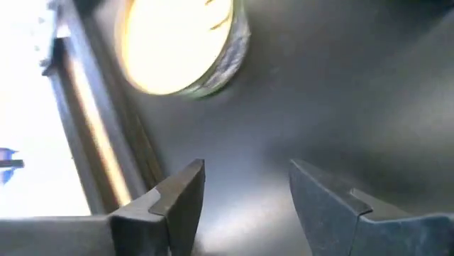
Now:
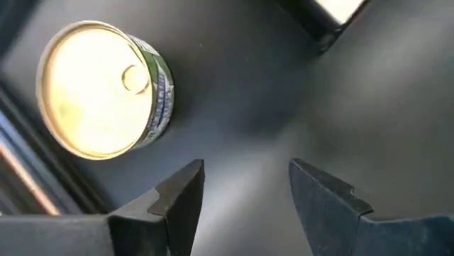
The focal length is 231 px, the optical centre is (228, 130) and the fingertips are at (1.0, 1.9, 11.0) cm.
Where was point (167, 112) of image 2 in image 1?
[235, 65]
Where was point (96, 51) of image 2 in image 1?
out of view
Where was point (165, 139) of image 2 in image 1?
[225, 94]
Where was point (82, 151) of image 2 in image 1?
[140, 85]
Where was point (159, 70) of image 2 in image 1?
[242, 8]
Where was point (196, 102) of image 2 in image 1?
[265, 59]
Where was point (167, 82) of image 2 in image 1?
[246, 26]
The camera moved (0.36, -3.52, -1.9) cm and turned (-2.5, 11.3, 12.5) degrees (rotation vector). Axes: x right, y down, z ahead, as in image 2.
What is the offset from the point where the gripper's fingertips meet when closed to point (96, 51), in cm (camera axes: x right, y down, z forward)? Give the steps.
Same point in image 1: out of view, so can't triangulate
Estimated depth ≈ 13.7 cm
Right of the camera ≈ -8.0 cm
Down from the camera ≈ -4.7 cm
From the fingertips = (right, down, depth) - fingertips = (-8.0, -4.7, 13.7) - (1.0, 1.9, 11.0) = (-9.0, -6.6, 2.7) cm
Between the fingers? no
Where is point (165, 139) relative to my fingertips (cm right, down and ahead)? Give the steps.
Same point in image 1: (225, 94)
Lens distortion: small
Corrected for the turn = (225, 94) rotated by (2.5, -11.3, -12.5) degrees = (170, 89)
Shift in y = 89 - 139 = -50 px
Pixels from centre = 89 - 130 = -41 px
Depth = (focal length · move down - pixels from centre · move ahead) / shift = (231 · (-3.52) - (-41) · (-1.9)) / (-50) = (-813.12 - 77.9) / (-50) = -891.02 / (-50) = 17.8 cm
Right of the camera = (x - centre x) · depth / focal length = (165 - 228) · 17.8 / 231 = -4.9 cm
Down from the camera = (y - centre y) · depth / focal length = (139 - 130) · 17.8 / 231 = 0.7 cm
From the fingertips = (right, down, depth) - fingertips = (-4.9, 0.7, 17.8) - (1.0, 1.9, 11.0) = (-5.9, -1.2, 6.8) cm
Between the fingers? no
